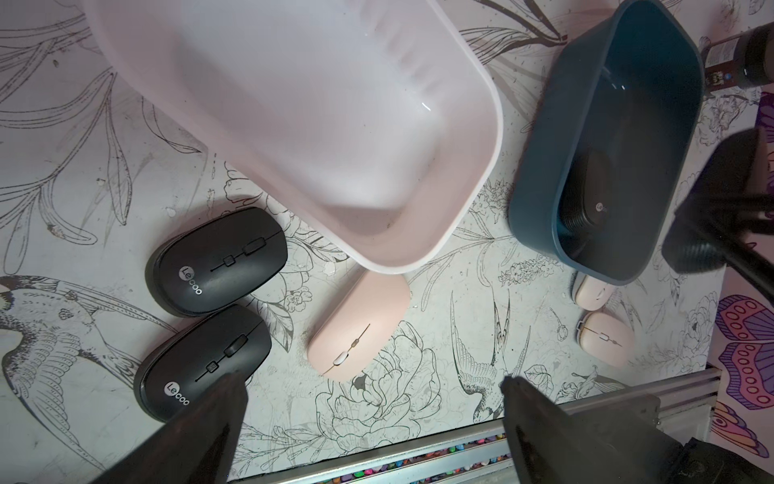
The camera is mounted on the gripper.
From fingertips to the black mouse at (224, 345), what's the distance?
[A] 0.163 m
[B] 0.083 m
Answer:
[A]
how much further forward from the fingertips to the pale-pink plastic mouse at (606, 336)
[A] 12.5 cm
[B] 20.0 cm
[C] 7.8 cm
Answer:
[B]
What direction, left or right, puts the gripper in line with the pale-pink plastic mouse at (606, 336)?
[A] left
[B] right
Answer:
[B]
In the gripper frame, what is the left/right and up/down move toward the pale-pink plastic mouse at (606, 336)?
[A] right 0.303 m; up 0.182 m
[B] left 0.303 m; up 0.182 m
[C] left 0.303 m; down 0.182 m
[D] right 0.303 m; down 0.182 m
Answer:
[D]
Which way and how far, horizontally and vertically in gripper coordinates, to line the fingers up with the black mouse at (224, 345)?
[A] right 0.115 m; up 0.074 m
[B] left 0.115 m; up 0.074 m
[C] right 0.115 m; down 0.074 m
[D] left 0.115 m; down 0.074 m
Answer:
[D]
